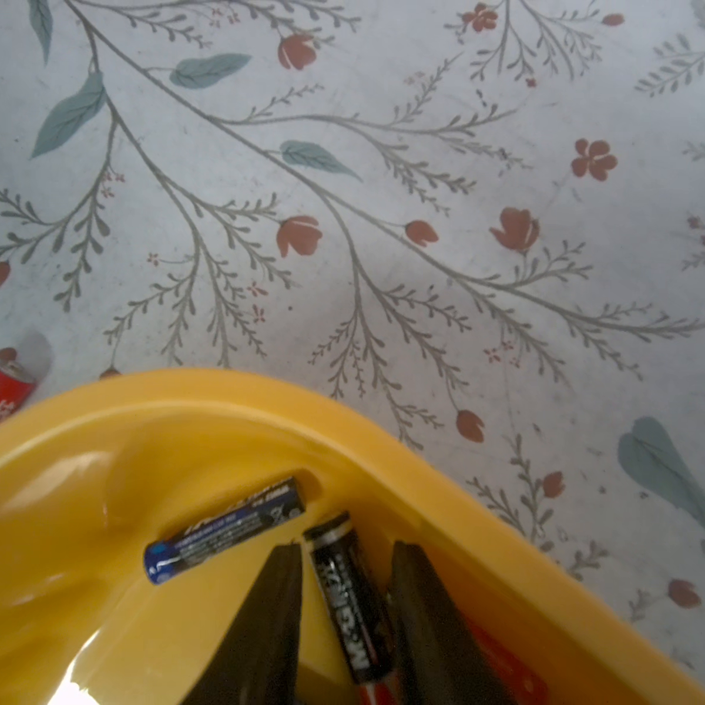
### does the gripper need to shift left to line up with the blue battery located at (226, 530)
(Y/N)
Y

### Alignment to the black battery located at (341, 586), two components please: lateral and vertical. In inches, please.
left by 0.1, down by 0.3

### what depth is the black battery located at (341, 586) at
In inches, please. Number only.
4.0

